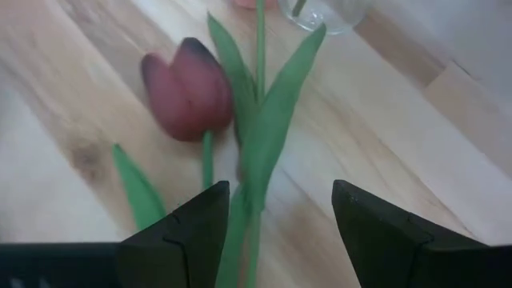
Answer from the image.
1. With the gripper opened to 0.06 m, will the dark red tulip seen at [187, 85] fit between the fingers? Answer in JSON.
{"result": true}
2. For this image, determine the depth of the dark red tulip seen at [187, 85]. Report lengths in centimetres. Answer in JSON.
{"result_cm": 11.1}
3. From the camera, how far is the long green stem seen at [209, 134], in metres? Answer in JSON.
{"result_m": 0.124}
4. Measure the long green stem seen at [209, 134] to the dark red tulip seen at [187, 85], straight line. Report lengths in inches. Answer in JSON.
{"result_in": 1.0}
